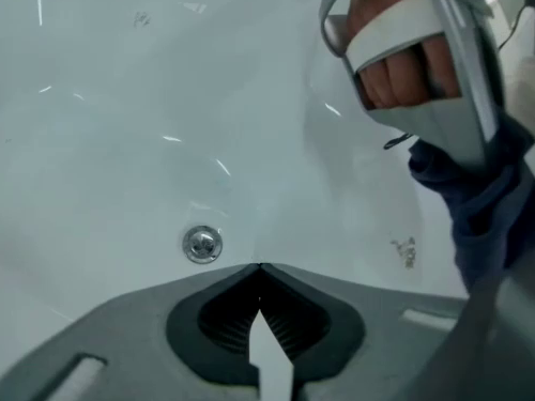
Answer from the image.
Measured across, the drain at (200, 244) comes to 7 cm.
